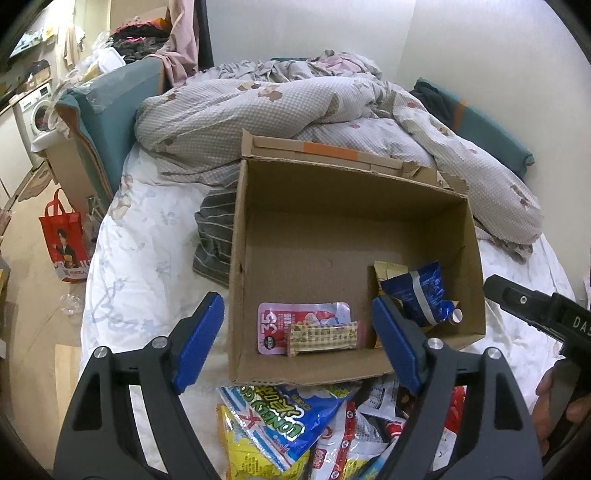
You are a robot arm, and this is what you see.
Query: Tell me: point <174, 230> or the yellow checked packet at <323, 338>, which is nearer the camera?
Result: That would be the yellow checked packet at <323, 338>.
Query: Which is farther from the spot the photo was taken from, the striped cloth at <214, 236> or the blue bag at <420, 291>?
Result: The striped cloth is farther.
Query: Work out how far the beige packet at <385, 271> is from the camera's viewpoint. Measure in meters.
Result: The depth is 0.279 m.
Query: Give the 3D distance separating the striped cloth at <214, 236> and the blue bag at <420, 291>. Measure in meters.
Result: 0.249 m or so.
Query: Work out which of the rumpled checked duvet at <296, 106> and the pink packet at <302, 321> is closer to the camera.
Result: The closer one is the pink packet.
